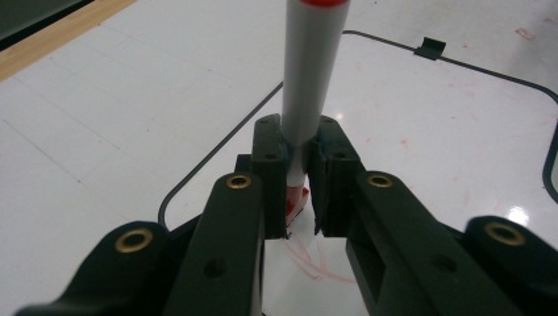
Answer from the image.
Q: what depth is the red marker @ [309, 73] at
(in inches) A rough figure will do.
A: 3 in
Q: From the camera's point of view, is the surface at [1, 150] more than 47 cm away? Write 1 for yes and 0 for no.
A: 0
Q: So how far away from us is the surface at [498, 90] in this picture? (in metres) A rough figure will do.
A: 0.18 m
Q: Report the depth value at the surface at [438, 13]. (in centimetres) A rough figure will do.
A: 24 cm
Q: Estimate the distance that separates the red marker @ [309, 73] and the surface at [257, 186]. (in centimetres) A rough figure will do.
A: 3 cm
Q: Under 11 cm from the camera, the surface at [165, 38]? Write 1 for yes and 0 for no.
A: 0
